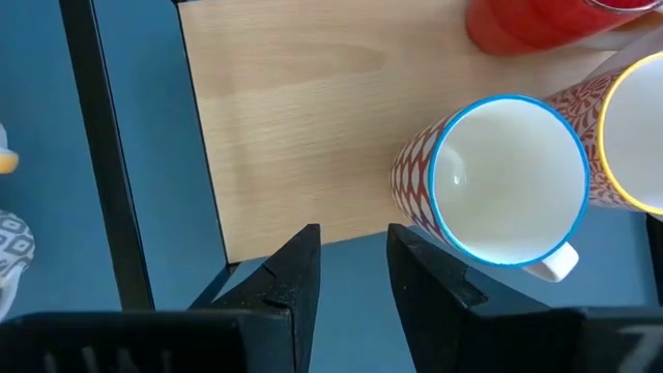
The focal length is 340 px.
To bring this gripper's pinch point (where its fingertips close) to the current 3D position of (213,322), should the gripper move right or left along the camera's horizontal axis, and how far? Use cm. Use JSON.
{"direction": "left", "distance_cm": 2.2}

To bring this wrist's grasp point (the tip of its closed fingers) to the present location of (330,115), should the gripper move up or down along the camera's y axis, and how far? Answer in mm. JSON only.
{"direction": "up", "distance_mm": 72}

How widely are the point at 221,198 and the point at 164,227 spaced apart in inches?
3.09

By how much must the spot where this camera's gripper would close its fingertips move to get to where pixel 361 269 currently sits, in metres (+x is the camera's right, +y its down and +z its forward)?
(0.018, 0.060, 0.200)

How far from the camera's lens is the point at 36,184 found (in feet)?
0.915

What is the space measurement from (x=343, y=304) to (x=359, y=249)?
0.053 m

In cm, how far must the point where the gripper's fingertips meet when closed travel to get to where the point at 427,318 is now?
3.6

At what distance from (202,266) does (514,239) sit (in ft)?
0.804

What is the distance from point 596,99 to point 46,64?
394 millimetres

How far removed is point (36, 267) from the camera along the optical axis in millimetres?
280

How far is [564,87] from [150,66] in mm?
351

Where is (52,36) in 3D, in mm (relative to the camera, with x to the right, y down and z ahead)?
(-232, -124, 278)

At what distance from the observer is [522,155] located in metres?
0.179

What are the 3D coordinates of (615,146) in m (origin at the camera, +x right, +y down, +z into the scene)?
(0.147, -0.020, 0.171)

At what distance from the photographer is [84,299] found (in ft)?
0.935

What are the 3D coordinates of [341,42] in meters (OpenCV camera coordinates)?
(0.009, -0.109, 0.258)

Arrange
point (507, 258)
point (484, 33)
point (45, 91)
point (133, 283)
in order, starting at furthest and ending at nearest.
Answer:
point (45, 91), point (484, 33), point (507, 258), point (133, 283)

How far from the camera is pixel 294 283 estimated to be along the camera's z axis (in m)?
0.067

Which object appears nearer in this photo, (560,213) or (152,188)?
(560,213)

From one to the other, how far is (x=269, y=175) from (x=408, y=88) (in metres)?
0.128

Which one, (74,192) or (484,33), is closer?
(484,33)

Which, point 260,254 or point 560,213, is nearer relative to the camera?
point 560,213

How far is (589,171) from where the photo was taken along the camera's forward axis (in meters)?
0.169

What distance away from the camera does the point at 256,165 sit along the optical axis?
0.832ft

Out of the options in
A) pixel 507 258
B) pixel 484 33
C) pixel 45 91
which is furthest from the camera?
pixel 45 91

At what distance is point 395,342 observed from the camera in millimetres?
314

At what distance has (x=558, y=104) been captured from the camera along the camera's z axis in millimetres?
203
